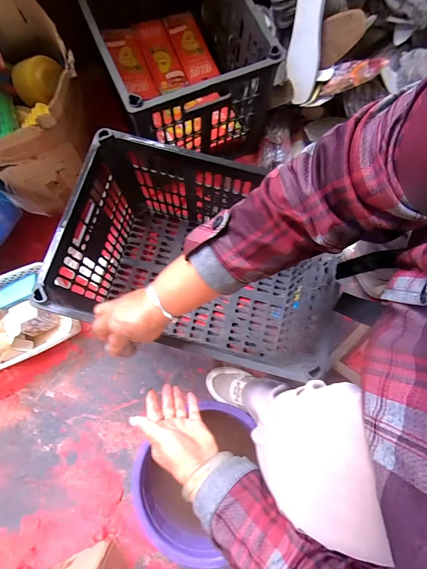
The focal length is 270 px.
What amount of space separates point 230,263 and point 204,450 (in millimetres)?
247

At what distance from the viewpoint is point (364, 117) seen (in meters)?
0.222

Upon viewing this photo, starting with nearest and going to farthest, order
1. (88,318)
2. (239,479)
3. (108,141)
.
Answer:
(239,479)
(88,318)
(108,141)

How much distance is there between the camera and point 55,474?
62.0 centimetres

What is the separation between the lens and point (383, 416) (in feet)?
0.655

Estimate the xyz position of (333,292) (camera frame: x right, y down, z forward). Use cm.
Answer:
(19.8, 1.6, 44.6)

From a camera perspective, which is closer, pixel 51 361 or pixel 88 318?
pixel 88 318

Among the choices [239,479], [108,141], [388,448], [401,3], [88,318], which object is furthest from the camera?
[401,3]

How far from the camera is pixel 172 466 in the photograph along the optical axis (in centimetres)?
33.1

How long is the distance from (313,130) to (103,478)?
0.997 metres

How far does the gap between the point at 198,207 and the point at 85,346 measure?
1.505 ft

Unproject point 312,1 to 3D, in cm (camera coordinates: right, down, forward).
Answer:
(21.4, -60.7, 59.8)

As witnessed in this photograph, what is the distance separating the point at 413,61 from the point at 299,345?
632 millimetres

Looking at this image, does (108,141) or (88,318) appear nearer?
(88,318)

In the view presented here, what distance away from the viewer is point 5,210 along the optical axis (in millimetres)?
622

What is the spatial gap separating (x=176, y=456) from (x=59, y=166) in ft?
2.102

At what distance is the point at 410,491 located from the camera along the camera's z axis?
6.43 inches

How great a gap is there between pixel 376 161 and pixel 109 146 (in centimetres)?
48.6

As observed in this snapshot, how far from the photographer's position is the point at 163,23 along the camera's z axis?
2.744 feet

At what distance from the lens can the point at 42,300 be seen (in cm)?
42.0

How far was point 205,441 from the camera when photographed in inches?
14.29

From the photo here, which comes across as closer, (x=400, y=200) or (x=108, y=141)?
(x=400, y=200)

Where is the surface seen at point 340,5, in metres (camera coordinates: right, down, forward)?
(0.276, -0.606, 0.607)
